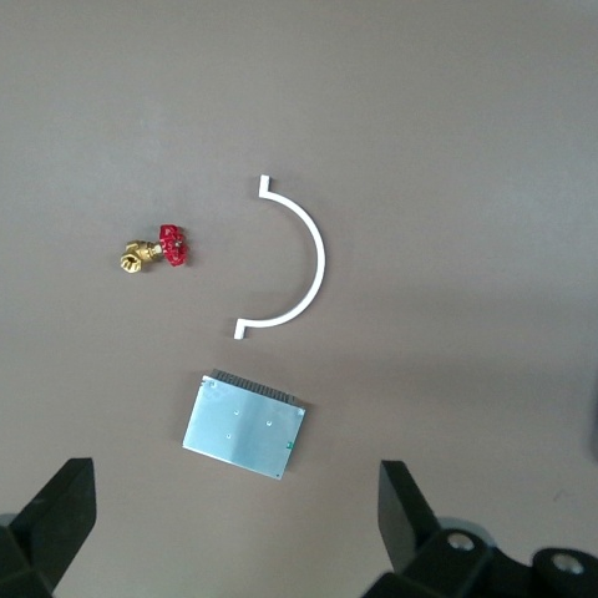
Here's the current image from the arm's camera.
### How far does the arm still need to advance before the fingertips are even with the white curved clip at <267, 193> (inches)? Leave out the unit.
16.3

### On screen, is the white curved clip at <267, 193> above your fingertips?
yes

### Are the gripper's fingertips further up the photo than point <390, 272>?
no

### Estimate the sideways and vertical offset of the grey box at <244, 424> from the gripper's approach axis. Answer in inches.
left 0.7 / down 4.8

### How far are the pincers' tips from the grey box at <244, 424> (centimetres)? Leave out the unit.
43.5

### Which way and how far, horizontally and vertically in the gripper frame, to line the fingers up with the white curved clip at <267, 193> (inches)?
right 0.4 / up 6.1

